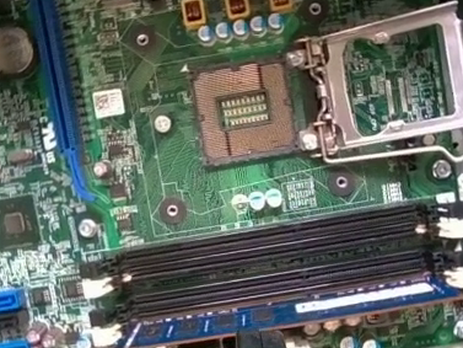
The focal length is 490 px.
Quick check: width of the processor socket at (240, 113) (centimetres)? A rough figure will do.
4 cm

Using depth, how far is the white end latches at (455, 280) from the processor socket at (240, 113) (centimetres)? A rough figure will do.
11 cm

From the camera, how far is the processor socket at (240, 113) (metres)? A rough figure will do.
0.21 m

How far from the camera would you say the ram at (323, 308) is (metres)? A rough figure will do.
0.19 m

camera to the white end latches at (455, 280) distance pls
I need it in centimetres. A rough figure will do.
20 cm

